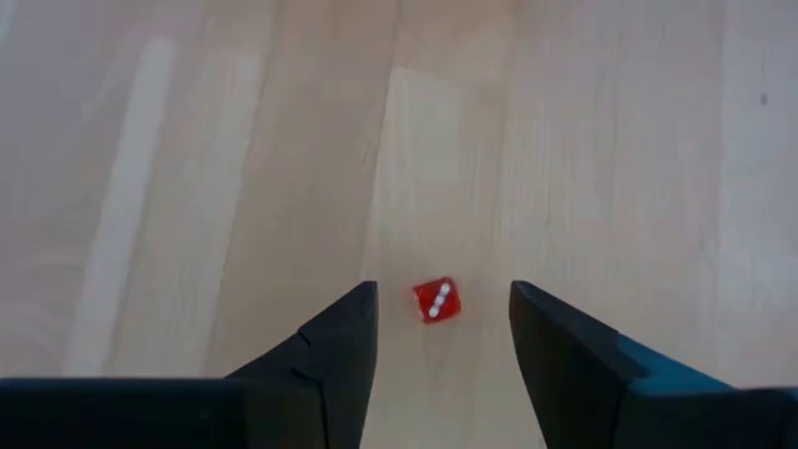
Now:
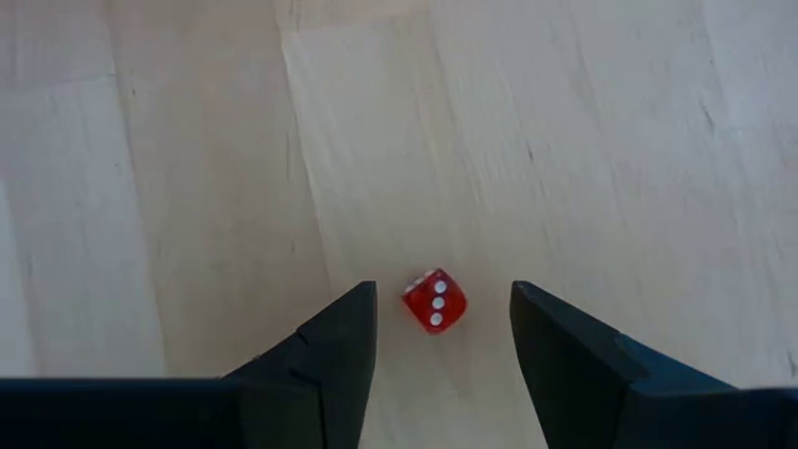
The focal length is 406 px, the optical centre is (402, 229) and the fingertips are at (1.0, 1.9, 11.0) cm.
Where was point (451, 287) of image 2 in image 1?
[452, 291]
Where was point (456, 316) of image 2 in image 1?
[451, 313]
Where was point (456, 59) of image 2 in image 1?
[518, 127]
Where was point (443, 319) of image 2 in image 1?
[438, 314]
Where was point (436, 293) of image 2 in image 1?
[439, 293]
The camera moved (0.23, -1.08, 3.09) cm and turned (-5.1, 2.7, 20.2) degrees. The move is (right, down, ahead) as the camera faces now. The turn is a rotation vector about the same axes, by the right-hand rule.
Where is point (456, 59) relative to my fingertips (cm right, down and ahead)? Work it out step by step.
Match in image 1: (518, 127)
Lens distortion: small
Without the rotation = (518, 127) rotated by (5.1, -2.7, -20.2) degrees = (452, 58)
Shift in x = 452 - 456 = -4 px, too small to triangulate
Estimated depth ≈ 12.1 cm
Right of the camera = (x - centre x) * depth / focal length = (456 - 402) * 12.1 / 406 = 1.6 cm
Down from the camera = (y - centre y) * depth / focal length = (59 - 229) * 12.1 / 406 = -5.1 cm
From the fingertips = (right, down, depth) - fingertips = (1.6, -5.1, 12.1) - (1.0, 1.9, 11.0) = (0.6, -7.0, 1.1) cm
Is that point where the fingertips would close? no
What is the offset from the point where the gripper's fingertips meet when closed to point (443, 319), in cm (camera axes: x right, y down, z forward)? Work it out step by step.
Match in image 1: (438, 314)
Lens distortion: small
Without the rotation = (438, 314) rotated by (5.1, -2.7, -20.2) degrees = (439, 263)
Shift in y = 263 - 319 = -56 px
Pixels from centre = 263 - 229 = 34 px
Depth = (focal length * move down - pixels from centre * move ahead) / shift = (406 * (-1.08) - 34 * 3.09) / (-56) = (-438.48 - 105.06) / (-56) = -543.54 / (-56) = 9.7 cm
Right of the camera = (x - centre x) * depth / focal length = (443 - 402) * 9.7 / 406 = 1.0 cm
Down from the camera = (y - centre y) * depth / focal length = (319 - 229) * 9.7 / 406 = 2.2 cm
From the fingertips = (right, down, depth) - fingertips = (1.0, 2.2, 9.7) - (1.0, 1.9, 11.0) = (0.0, 0.3, -1.3) cm
Is that point where the fingertips would close? yes
